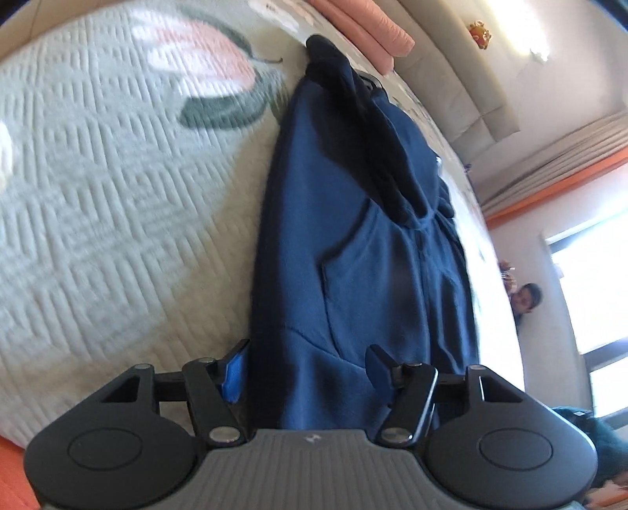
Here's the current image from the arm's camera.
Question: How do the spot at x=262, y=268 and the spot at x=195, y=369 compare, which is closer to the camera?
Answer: the spot at x=195, y=369

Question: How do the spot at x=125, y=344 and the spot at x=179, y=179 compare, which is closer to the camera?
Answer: the spot at x=125, y=344

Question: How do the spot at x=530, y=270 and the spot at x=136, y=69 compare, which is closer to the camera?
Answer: the spot at x=136, y=69

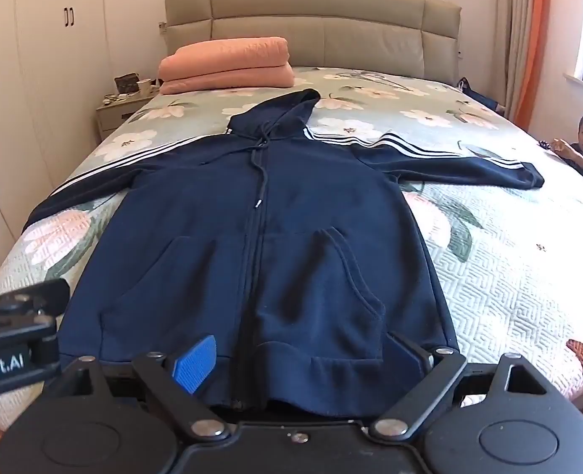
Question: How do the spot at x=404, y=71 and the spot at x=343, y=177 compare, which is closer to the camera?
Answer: the spot at x=343, y=177

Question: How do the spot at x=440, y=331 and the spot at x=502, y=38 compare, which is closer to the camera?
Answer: the spot at x=440, y=331

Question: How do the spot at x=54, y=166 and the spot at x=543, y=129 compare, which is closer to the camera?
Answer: the spot at x=54, y=166

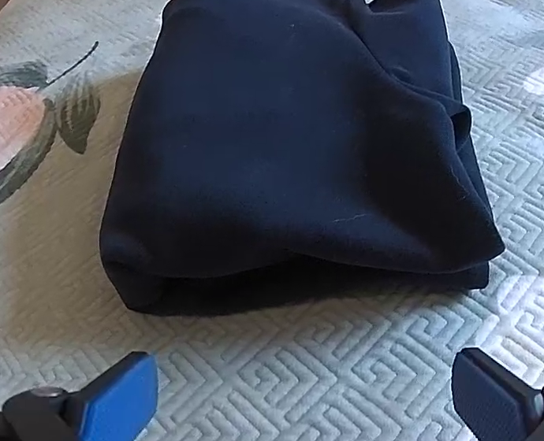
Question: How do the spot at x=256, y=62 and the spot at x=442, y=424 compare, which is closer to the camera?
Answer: the spot at x=442, y=424

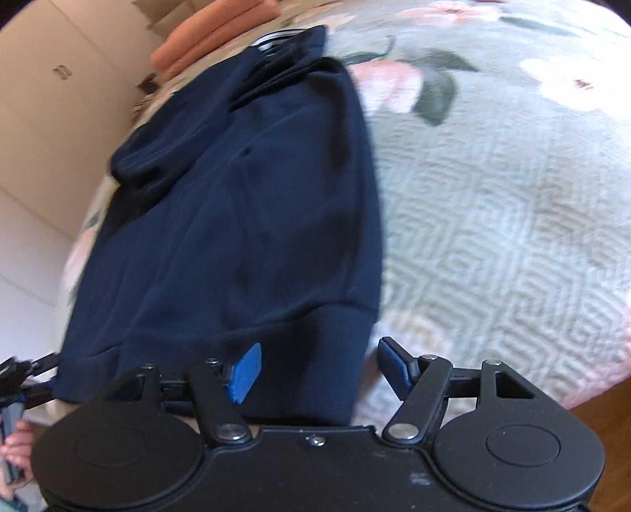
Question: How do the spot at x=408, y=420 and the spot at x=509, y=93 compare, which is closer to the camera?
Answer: the spot at x=408, y=420

